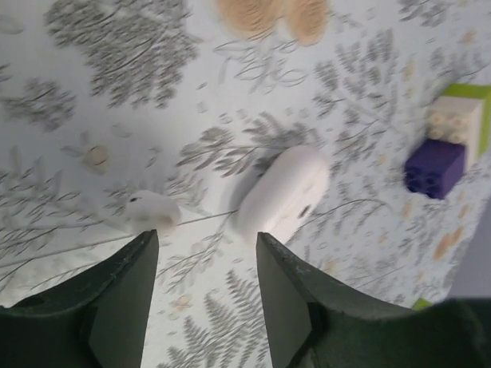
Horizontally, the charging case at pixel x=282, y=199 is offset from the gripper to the right.
